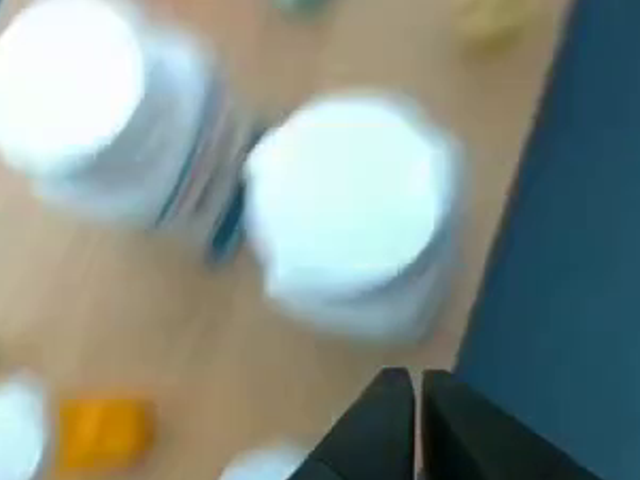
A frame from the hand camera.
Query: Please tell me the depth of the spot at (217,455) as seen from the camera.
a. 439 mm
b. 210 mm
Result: b
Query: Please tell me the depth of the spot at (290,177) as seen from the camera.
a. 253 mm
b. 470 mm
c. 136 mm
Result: c
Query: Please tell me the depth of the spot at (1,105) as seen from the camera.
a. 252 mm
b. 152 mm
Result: b
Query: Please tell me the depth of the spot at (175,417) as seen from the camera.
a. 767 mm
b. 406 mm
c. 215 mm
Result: c
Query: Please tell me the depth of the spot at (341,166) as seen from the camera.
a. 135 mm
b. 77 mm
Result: a
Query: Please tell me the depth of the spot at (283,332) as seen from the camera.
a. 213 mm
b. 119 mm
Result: a
